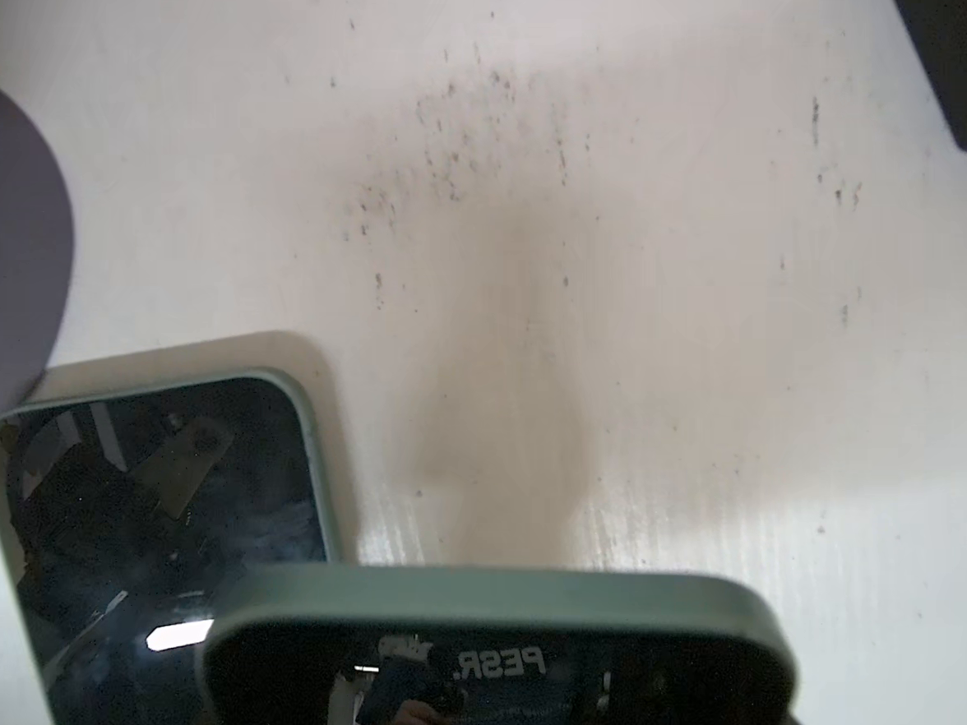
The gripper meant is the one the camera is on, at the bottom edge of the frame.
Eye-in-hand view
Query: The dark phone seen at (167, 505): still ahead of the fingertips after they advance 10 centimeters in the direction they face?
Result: No
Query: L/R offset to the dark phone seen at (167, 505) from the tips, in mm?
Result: 77 millimeters left
